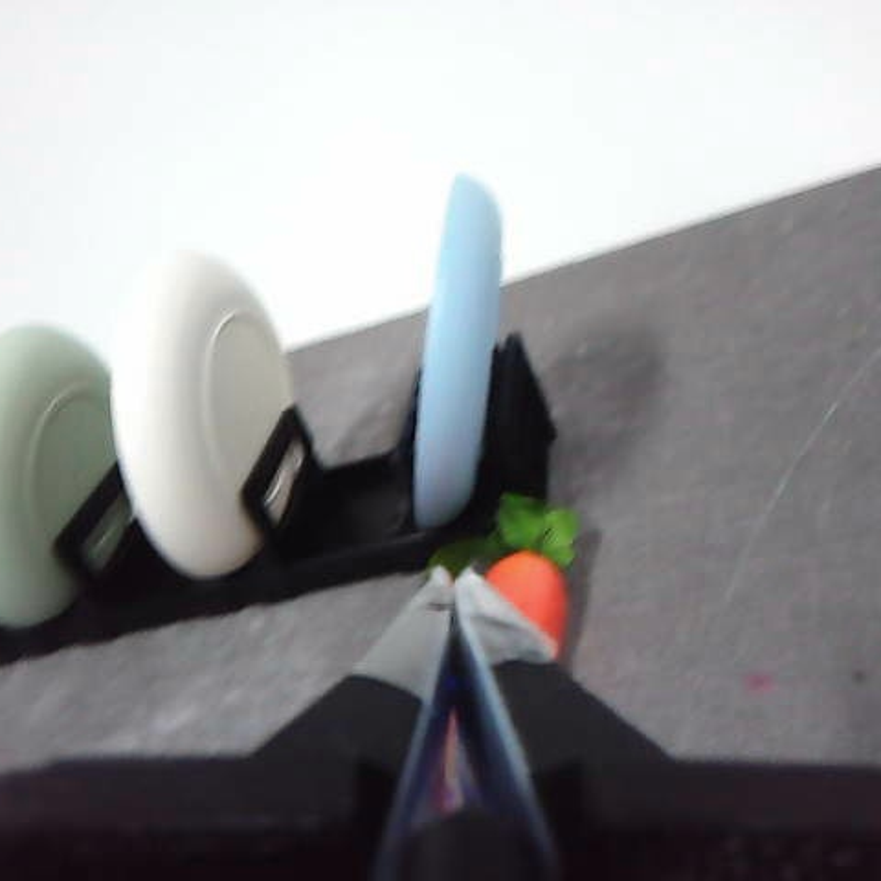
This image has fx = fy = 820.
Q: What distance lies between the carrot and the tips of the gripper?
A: Approx. 25.5 cm.
